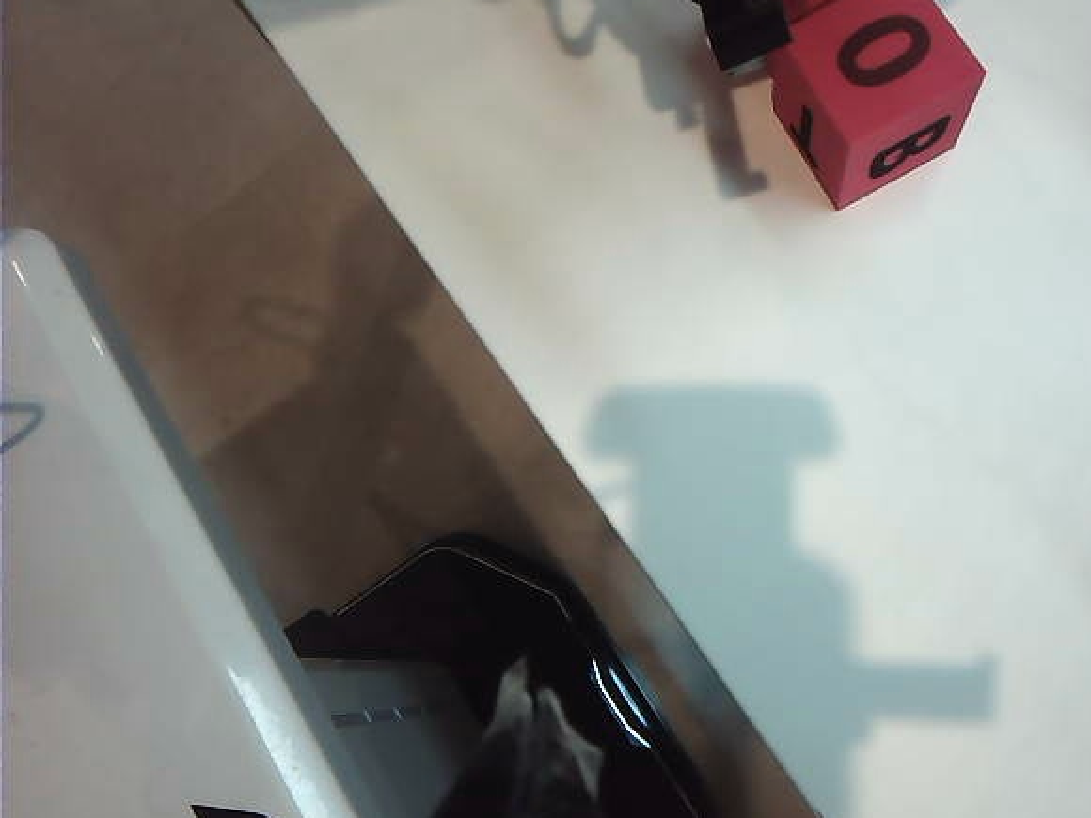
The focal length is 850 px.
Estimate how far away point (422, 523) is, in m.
1.099
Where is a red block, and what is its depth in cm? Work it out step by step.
Pixel: (875, 76)
Endpoints: (790, 133), (957, 36)
Span in the image = √((957 - 790)² + (133 - 36)²) = 193 px
True span ≈ 6.6 cm
Depth = focal length × true span / span in the image = 850 × 6.6 / 193 = 29.1 cm
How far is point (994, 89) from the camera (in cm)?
33.2
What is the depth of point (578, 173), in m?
0.353
